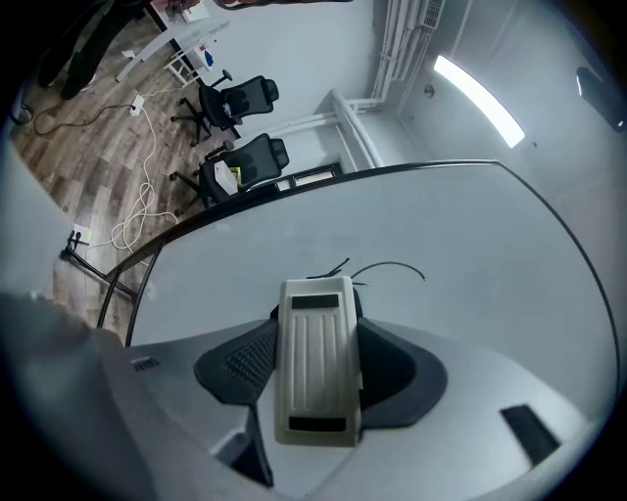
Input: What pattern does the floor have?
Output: Wood-grain planks
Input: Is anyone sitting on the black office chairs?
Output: No, nobody is sitting on them.
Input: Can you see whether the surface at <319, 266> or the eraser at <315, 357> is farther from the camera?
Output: the surface at <319, 266>
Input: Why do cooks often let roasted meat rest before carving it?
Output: Resting helps the meat hold on to its juices when it is cut.
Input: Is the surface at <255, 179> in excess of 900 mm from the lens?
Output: yep
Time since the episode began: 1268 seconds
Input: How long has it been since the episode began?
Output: It has been 1268 seconds since the episode began.
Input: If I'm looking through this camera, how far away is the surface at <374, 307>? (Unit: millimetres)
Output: 112 mm
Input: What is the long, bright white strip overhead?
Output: It is a ceiling light.
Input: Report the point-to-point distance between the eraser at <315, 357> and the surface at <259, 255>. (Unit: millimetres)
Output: 129 mm
